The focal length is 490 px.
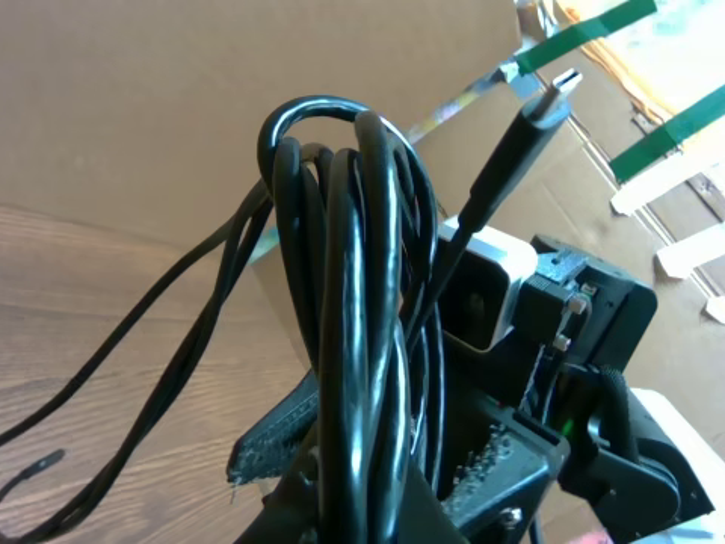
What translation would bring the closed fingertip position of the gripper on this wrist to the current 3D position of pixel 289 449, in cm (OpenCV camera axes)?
(-2.7, 3.3, 8.9)

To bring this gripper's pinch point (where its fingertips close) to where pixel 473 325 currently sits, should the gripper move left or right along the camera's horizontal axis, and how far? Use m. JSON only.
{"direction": "right", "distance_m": 0.045}

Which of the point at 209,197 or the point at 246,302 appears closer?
the point at 209,197

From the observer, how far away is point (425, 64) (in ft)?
2.820

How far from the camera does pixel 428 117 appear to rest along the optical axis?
3.387 feet

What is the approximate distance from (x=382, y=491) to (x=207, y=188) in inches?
33.19

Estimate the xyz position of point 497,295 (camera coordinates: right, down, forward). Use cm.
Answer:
(5.0, 0.9, 18.3)

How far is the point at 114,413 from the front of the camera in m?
0.600

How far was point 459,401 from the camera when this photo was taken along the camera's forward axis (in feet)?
0.661

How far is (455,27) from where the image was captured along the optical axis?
2.670ft

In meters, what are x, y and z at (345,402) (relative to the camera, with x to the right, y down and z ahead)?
(-0.002, 0.019, 0.070)

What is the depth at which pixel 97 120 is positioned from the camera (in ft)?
2.007

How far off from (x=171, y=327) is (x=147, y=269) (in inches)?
4.51

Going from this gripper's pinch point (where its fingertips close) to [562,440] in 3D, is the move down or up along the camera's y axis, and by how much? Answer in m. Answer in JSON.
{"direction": "down", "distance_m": 0.033}

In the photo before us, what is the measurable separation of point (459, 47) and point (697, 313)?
630mm

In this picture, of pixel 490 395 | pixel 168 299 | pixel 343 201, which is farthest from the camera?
pixel 168 299

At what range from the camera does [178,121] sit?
2.246ft

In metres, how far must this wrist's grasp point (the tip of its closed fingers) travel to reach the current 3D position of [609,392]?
0.216

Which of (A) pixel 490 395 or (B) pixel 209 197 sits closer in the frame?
(A) pixel 490 395

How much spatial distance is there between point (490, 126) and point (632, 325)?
0.839 metres

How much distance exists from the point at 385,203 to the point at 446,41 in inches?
33.68

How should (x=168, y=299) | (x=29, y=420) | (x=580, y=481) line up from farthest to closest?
(x=168, y=299), (x=29, y=420), (x=580, y=481)

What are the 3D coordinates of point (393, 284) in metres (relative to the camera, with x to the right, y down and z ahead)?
(0.005, 0.002, 0.079)

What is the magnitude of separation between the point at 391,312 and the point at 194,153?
0.749m

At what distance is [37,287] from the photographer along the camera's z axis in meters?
0.612

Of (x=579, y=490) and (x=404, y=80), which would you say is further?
(x=404, y=80)

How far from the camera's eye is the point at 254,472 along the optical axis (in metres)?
0.172
